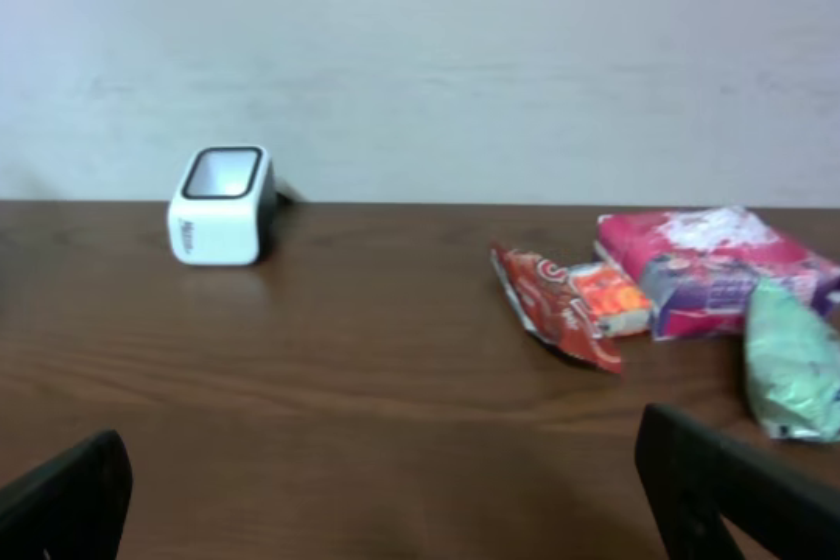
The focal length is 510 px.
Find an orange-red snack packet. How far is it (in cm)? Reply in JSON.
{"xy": [557, 305], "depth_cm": 36.3}
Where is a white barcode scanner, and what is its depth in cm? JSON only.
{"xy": [220, 206], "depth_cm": 46.5}
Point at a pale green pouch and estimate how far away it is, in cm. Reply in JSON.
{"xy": [798, 361], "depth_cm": 28.3}
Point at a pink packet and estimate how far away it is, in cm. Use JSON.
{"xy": [716, 268], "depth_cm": 35.6}
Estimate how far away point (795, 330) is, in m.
0.303
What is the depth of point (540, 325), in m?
0.373
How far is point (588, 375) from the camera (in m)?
0.351
